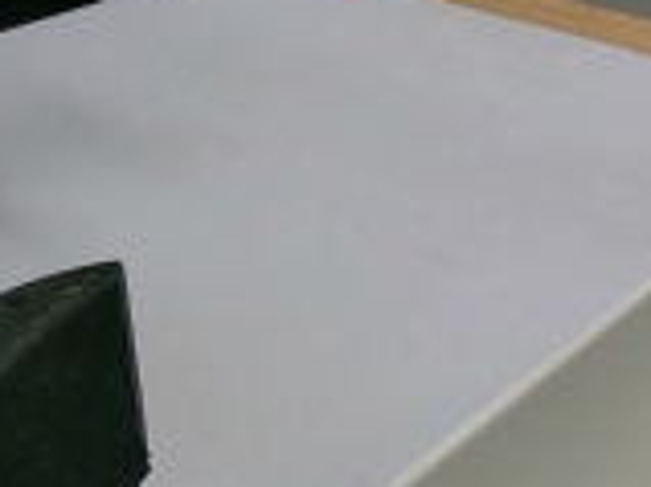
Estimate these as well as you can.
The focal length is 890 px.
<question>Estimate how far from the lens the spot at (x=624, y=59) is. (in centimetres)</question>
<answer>about 49.3 cm</answer>
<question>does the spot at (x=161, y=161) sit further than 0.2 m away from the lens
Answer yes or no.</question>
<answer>yes</answer>
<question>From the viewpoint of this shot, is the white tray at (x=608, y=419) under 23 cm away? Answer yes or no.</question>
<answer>yes</answer>
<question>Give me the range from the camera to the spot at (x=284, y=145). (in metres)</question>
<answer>about 0.459 m</answer>
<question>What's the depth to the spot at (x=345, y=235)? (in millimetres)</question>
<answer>about 379 mm</answer>
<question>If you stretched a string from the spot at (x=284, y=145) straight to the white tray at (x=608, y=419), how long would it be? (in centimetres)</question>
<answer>about 30.6 cm</answer>
